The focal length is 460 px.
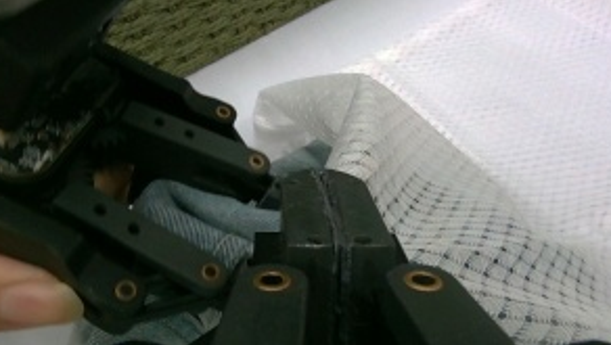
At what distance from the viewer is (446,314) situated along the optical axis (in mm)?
80

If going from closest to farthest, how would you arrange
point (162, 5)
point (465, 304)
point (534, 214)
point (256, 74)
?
1. point (465, 304)
2. point (534, 214)
3. point (162, 5)
4. point (256, 74)

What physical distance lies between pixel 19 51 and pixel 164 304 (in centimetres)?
7.4

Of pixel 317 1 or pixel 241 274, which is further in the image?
pixel 317 1

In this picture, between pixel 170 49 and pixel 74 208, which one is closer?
pixel 74 208

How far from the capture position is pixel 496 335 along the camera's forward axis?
76mm

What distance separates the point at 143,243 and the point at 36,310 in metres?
0.03

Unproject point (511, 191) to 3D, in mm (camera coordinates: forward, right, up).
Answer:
(271, 119, -11)

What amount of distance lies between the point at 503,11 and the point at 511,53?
47 millimetres

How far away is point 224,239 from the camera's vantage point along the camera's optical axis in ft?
0.47

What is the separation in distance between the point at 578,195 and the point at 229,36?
0.26 metres

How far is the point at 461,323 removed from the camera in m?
0.08

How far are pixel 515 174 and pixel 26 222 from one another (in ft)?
0.86

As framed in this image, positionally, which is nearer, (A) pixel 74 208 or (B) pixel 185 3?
(A) pixel 74 208

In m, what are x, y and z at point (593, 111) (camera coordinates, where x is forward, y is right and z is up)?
(0.300, 0.183, 0.039)

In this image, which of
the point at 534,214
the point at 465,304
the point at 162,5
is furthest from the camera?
the point at 162,5

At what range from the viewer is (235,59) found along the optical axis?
13.98 inches

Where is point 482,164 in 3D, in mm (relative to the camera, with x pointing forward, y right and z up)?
(282, 107, 5)

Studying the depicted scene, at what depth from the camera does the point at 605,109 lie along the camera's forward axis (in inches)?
11.83

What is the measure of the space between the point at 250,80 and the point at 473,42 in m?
0.17

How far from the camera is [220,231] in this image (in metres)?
0.14

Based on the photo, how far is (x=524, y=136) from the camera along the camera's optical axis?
0.29 meters

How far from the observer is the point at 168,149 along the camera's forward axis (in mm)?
130
